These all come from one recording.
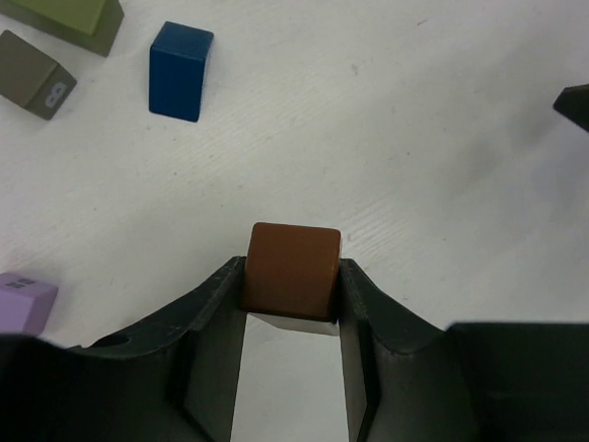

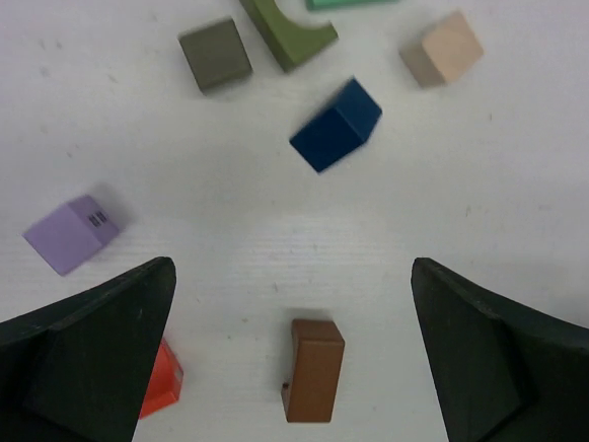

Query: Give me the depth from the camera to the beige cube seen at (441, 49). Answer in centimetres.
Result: about 21.8 cm
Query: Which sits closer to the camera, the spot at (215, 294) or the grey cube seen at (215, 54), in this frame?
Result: the grey cube seen at (215, 54)
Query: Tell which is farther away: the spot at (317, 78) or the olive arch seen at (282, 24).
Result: the spot at (317, 78)
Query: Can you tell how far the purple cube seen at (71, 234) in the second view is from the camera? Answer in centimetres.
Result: about 20.8 cm
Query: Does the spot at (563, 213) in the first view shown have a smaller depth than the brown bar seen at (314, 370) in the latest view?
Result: no
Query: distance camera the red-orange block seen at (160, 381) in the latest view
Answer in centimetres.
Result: about 24.4 cm
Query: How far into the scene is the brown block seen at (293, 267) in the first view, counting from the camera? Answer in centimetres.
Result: about 13.4 cm
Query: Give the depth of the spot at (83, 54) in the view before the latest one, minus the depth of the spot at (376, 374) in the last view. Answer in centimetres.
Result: -5.4 cm
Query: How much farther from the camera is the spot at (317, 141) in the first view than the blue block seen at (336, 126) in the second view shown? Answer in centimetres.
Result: 4.0 cm
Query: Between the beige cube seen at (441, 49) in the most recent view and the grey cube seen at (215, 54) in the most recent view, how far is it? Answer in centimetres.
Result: about 12.5 cm
